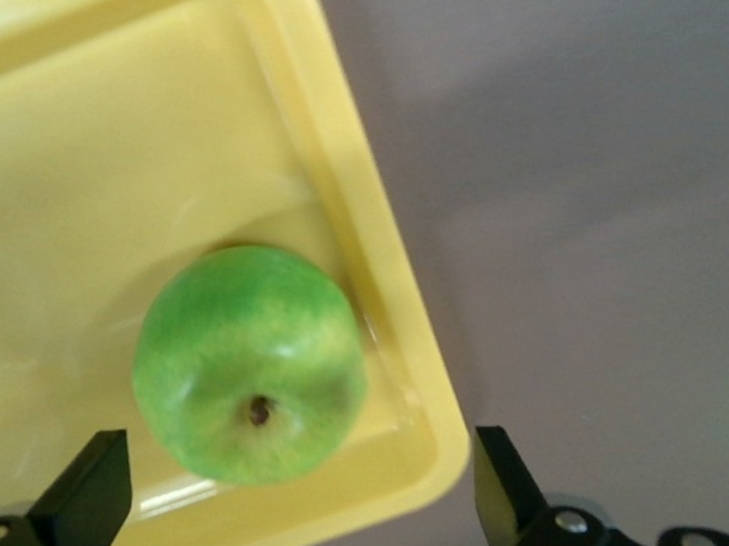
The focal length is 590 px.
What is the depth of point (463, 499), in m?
0.32
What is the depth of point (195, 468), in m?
0.19
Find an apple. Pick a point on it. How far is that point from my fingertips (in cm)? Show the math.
Where the fingertips would meet: at (302, 439), depth ≈ 16.4 cm
Apple: at (251, 362), depth ≈ 17.9 cm
Ahead = object depth − fingertip depth = 17.9 − 16.4 = 1.5 cm
Right of the fingertips ≈ -1.6 cm
Down from the fingertips ≈ -1.8 cm
Total distance = √(ahead² + right² + down²) = √(1.5² + (-1.6)² + (-1.8)²) = 2.8 cm
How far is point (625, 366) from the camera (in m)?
0.29
